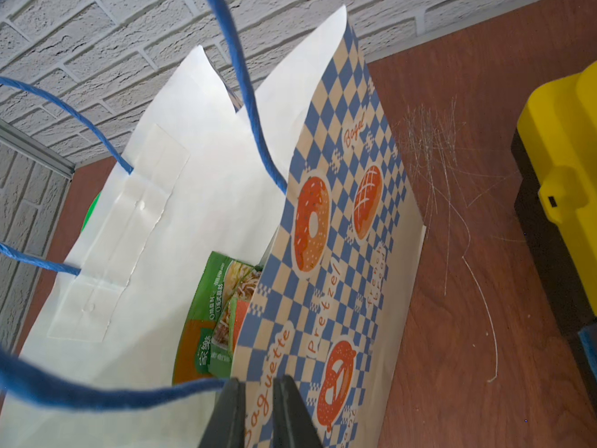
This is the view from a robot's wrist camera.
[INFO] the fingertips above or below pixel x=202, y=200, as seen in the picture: below
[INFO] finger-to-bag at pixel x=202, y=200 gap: 19 centimeters
